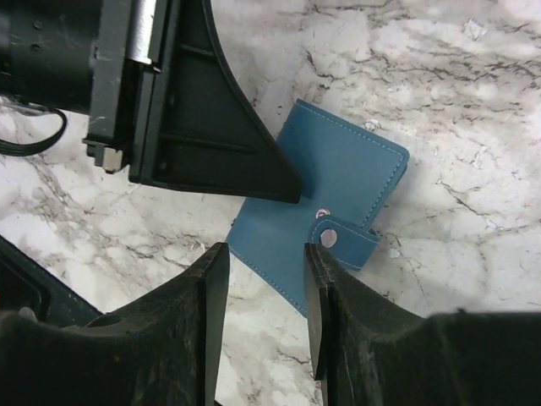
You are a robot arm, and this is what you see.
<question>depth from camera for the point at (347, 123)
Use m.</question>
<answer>about 0.198 m</answer>
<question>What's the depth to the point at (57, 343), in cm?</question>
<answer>about 4.0 cm</answer>
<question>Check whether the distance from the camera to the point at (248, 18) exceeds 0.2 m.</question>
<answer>yes</answer>
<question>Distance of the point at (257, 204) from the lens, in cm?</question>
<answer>about 22.6 cm</answer>
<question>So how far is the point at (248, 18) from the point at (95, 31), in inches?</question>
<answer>about 4.9 in</answer>
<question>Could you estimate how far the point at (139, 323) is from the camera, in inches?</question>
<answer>about 2.8 in</answer>
